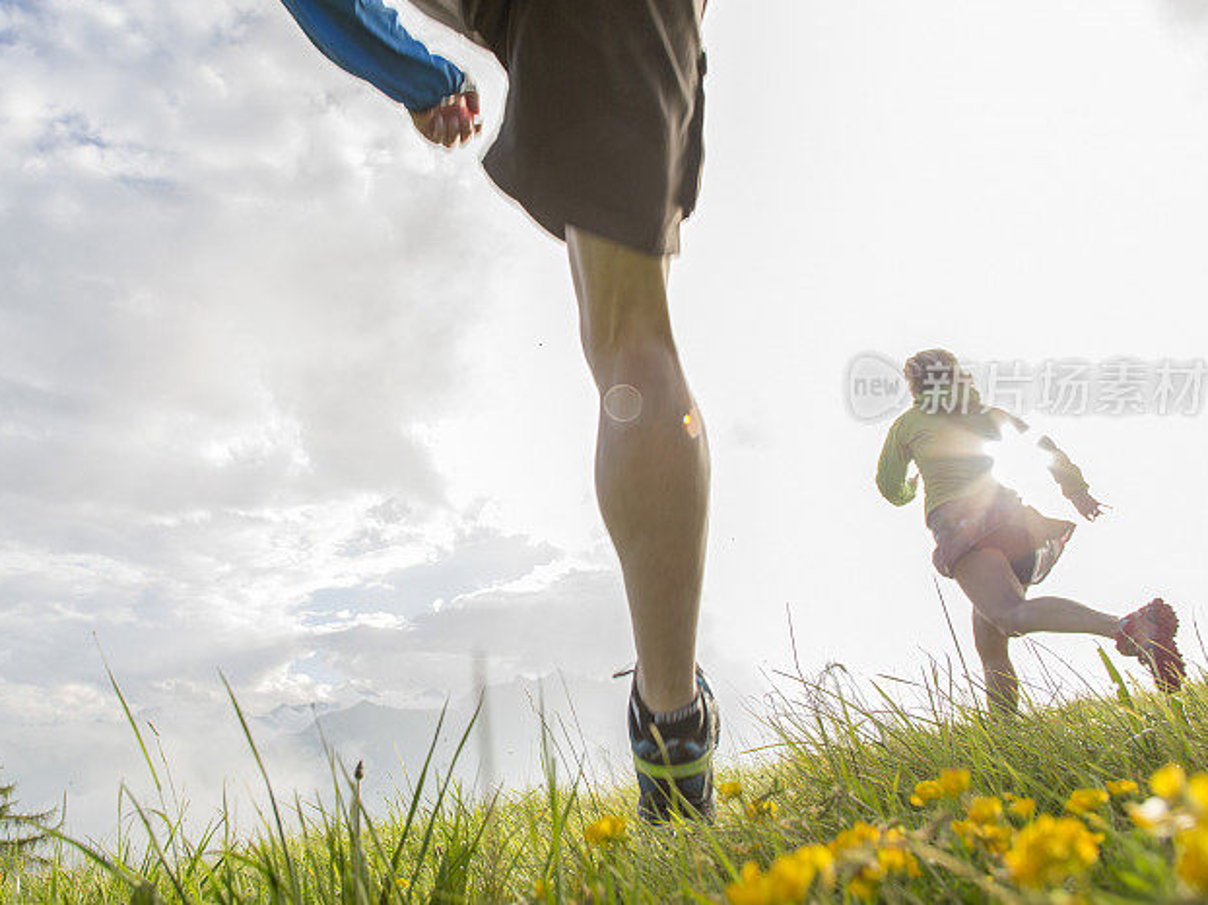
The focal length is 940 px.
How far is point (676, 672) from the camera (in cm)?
94.9
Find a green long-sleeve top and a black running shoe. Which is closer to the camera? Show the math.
Green long-sleeve top: pixel (956, 455), depth ≈ 256.5 cm
Black running shoe: pixel (674, 760), depth ≈ 96.0 cm
Depths: 96.0 < 256.5
Closer to the camera: black running shoe
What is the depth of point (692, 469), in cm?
91.2
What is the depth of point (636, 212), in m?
0.934
